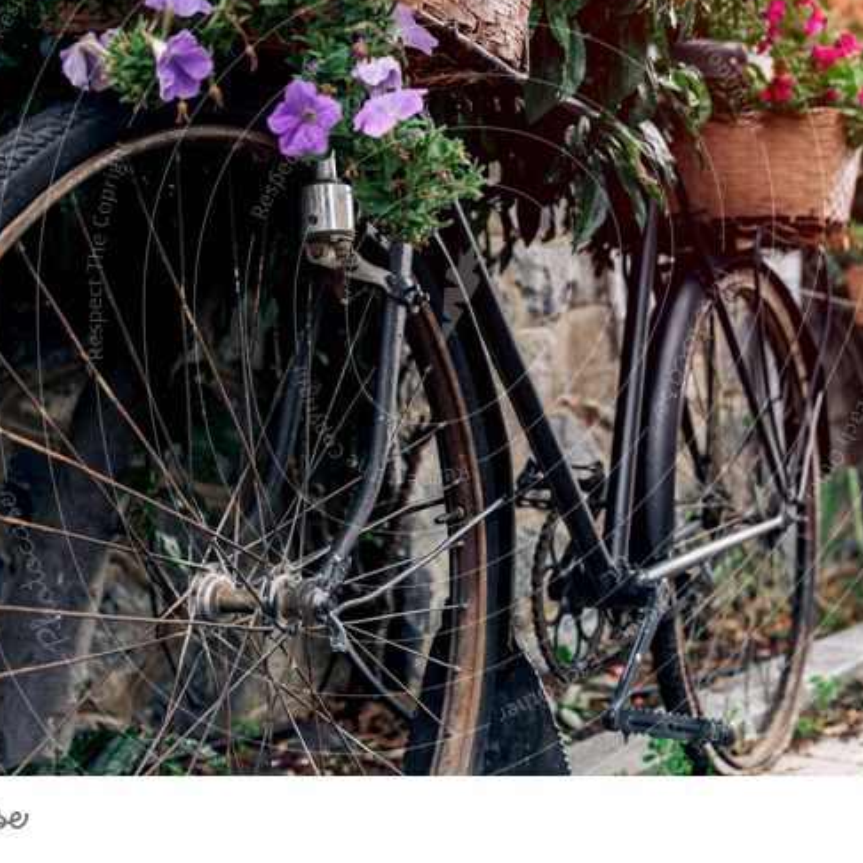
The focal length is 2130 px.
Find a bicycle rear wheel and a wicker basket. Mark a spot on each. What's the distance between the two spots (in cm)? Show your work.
Bicycle rear wheel: pixel (725, 496), depth ≈ 306.3 cm
Wicker basket: pixel (771, 169), depth ≈ 290.0 cm
Gap across the image ≈ 45.8 cm
Depth gap = 306.3 - 290.0 = 16.3 cm
Distance = √(gap across the image² + depth gap²) = √(45.8² + 16.3²) = 48.6 cm
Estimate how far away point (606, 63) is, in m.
2.613
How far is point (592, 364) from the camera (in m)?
3.661
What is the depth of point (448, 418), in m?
2.532
